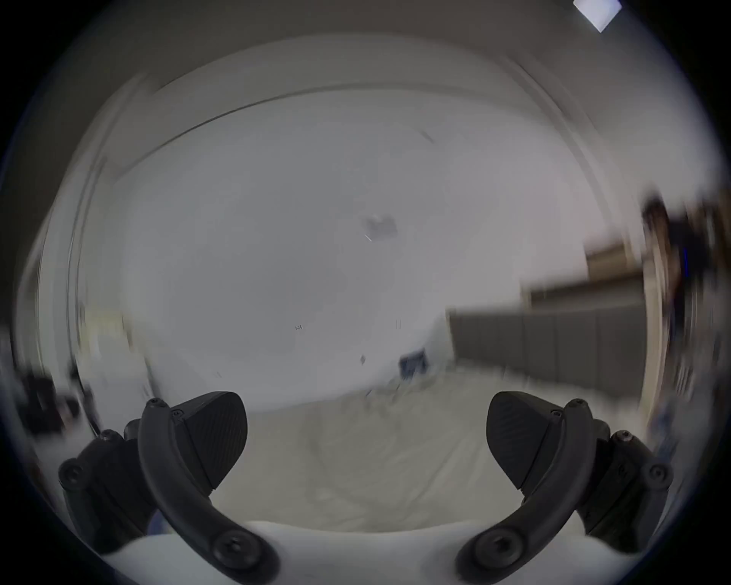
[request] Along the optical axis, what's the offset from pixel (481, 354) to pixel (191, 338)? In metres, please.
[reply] 0.197
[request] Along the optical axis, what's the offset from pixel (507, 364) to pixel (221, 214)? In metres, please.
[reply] 0.551
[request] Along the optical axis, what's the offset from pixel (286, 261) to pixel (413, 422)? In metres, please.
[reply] -0.580
